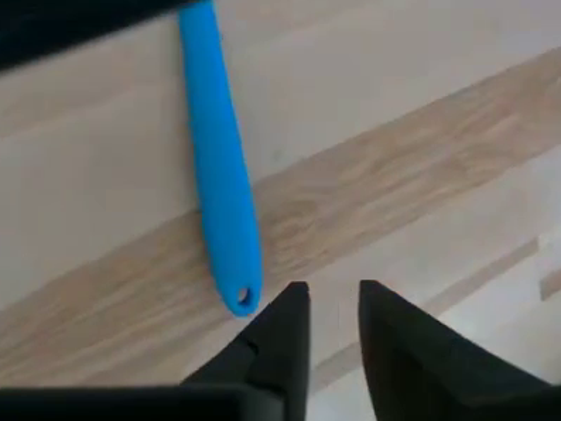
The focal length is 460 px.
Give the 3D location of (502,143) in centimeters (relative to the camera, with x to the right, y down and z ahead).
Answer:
(9.9, -3.0, 20.0)

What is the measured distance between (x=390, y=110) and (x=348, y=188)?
34 millimetres

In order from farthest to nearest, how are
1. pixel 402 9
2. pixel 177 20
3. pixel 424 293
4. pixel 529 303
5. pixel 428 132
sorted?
pixel 529 303 > pixel 424 293 > pixel 428 132 > pixel 402 9 > pixel 177 20

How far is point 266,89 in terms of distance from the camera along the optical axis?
0.508 feet

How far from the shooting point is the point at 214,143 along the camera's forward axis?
0.483ft

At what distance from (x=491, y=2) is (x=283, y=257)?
0.127 m

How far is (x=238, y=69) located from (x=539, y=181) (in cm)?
15.8

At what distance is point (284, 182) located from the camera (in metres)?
0.168

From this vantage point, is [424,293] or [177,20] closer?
[177,20]

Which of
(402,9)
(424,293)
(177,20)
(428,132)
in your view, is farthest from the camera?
(424,293)

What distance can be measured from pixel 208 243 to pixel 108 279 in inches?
1.40

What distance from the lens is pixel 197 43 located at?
0.138m

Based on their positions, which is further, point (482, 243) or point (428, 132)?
point (482, 243)

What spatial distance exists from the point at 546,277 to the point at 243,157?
189 mm

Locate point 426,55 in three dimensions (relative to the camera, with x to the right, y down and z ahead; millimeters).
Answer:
(55, -58, 172)

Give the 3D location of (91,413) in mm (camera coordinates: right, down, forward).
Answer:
(-15, 16, 35)

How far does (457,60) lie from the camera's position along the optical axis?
0.583 ft

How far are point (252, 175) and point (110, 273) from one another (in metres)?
0.058

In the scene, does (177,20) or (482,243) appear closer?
(177,20)

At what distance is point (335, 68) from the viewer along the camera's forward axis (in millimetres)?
161

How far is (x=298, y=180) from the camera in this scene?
0.170 m

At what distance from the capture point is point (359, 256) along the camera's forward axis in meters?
0.191

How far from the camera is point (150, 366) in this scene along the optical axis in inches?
6.78
